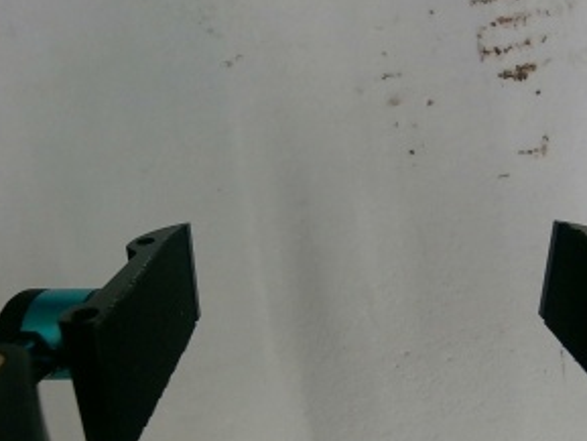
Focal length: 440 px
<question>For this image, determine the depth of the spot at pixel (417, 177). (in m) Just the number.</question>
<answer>0.183</answer>
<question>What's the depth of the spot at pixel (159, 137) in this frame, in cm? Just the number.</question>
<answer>18.3</answer>
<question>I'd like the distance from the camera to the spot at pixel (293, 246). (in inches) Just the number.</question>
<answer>7.3</answer>
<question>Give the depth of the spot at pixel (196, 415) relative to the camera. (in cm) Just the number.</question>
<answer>19.4</answer>
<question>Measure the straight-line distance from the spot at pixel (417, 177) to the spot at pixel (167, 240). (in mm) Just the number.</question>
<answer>121</answer>
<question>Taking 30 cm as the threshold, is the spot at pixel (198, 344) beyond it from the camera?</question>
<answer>no</answer>
